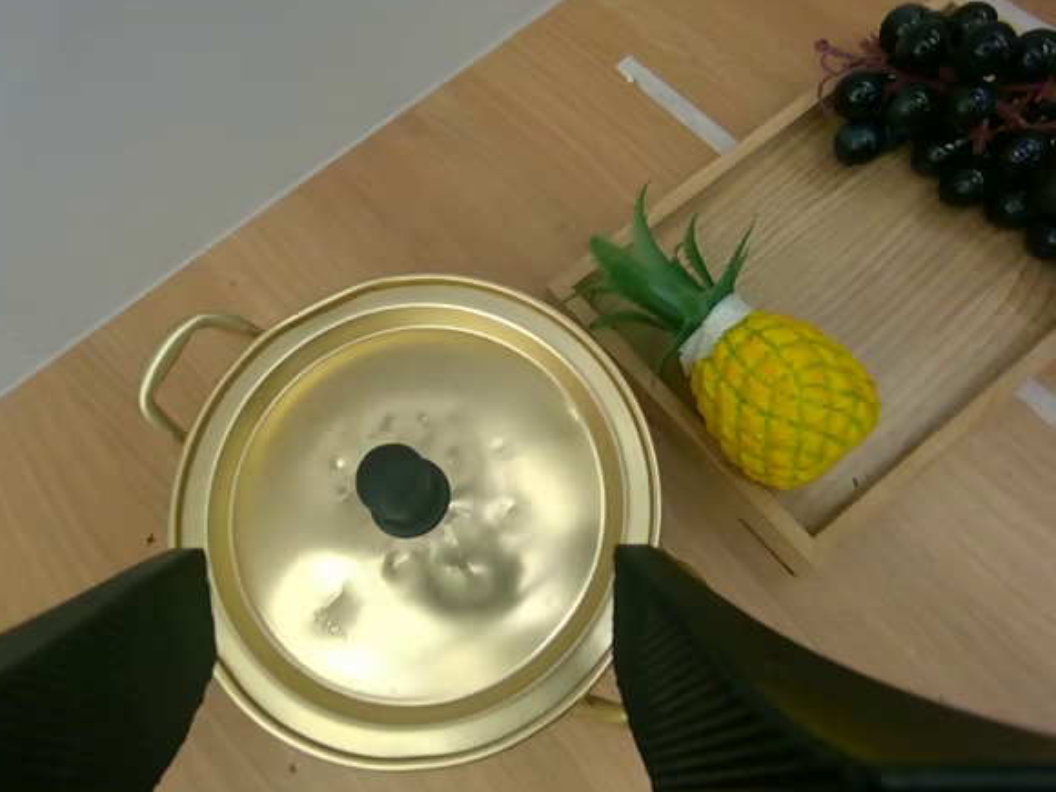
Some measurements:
Give the depth of the knob relative to the camera. Answer in mm. A rough figure will do.
Answer: 218
I'm about to grab the knob. How wide is it in mm? A rough figure will do.
Answer: 34
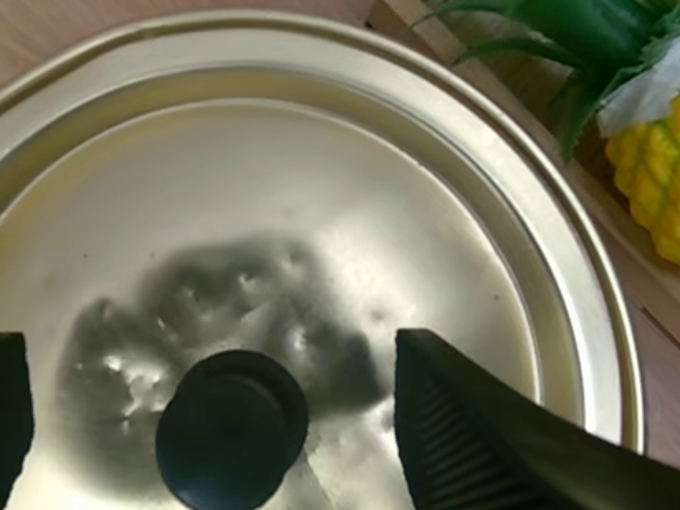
Give the depth of the knob relative to the camera. Answer in mm. A rough figure will do.
Answer: 108
